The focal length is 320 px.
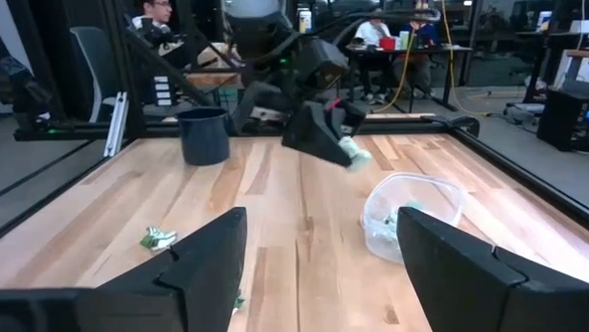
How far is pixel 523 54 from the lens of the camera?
3909mm

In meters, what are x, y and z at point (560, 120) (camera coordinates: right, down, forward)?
(2.400, -0.407, 2.860)

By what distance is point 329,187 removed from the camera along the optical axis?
1.691ft

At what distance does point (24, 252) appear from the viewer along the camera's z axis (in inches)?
14.70

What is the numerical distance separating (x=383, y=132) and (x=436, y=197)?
0.312 meters

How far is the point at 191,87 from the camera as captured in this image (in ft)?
2.392

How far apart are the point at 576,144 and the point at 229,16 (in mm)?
3548

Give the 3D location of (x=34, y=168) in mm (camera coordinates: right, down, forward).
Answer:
(-1994, 20, 2487)

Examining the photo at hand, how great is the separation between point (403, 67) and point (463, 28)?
0.857m

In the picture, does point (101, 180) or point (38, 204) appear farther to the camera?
point (101, 180)

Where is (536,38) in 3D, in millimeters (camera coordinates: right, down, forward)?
(2767, -1456, 3637)

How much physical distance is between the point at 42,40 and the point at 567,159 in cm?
343.4

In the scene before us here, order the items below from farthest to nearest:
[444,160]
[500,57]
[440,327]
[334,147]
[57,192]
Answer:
[500,57]
[444,160]
[57,192]
[334,147]
[440,327]

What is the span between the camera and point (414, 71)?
143.07 inches

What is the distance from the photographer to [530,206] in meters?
0.451

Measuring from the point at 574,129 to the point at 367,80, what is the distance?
200.1 centimetres

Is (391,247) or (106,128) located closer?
(391,247)

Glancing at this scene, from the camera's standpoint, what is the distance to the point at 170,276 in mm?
62

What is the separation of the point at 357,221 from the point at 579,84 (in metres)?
3.799

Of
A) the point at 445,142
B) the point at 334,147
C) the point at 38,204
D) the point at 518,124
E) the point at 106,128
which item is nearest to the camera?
the point at 334,147

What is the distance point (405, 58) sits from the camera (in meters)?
3.452

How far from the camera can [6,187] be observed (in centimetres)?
218.7

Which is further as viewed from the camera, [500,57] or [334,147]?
[500,57]
